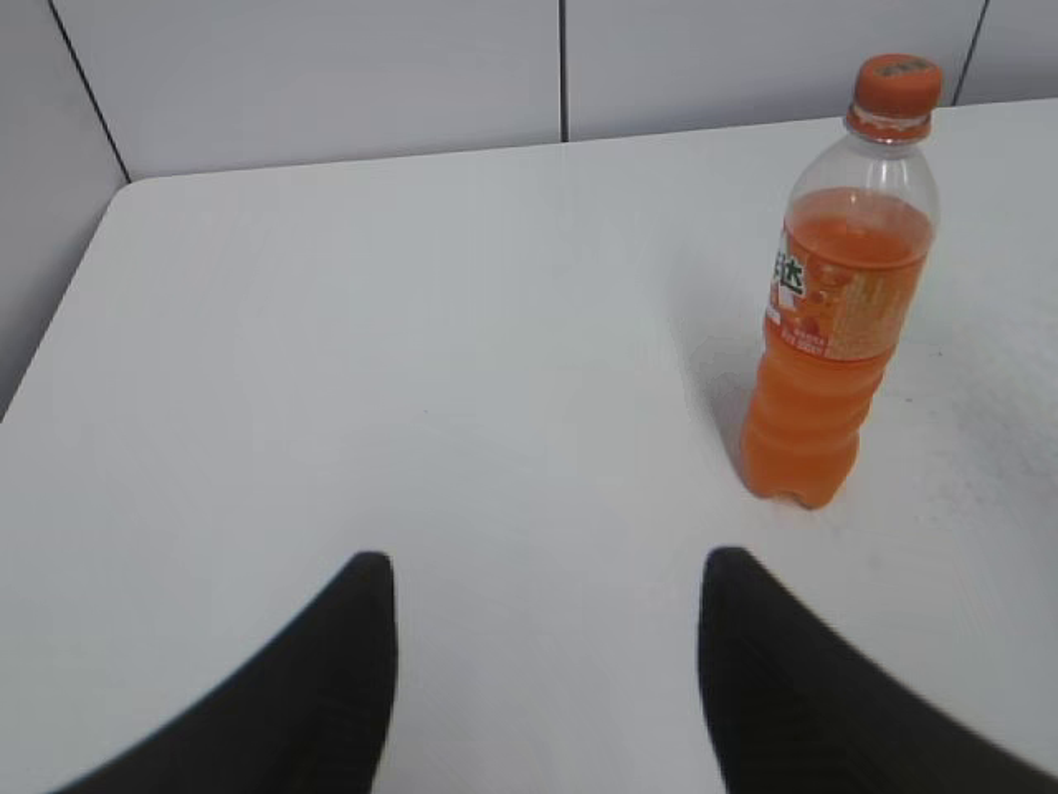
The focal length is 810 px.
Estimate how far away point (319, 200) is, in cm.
67.5
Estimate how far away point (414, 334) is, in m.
0.54
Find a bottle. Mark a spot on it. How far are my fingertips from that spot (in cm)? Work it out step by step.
Where the fingertips would meet: pixel (547, 610), depth ≈ 12.0 cm
Bottle: pixel (835, 316), depth ≈ 34.8 cm
Forward = object depth - fingertip depth = 34.8 - 12.0 = 22.8 cm
Right of the fingertips ≈ 12.8 cm
Down from the fingertips ≈ -5.8 cm
Total distance = √(forward² + right² + down²) = √(22.8² + 12.8² + (-5.8)²) = 26.8 cm
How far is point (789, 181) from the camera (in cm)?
66.4
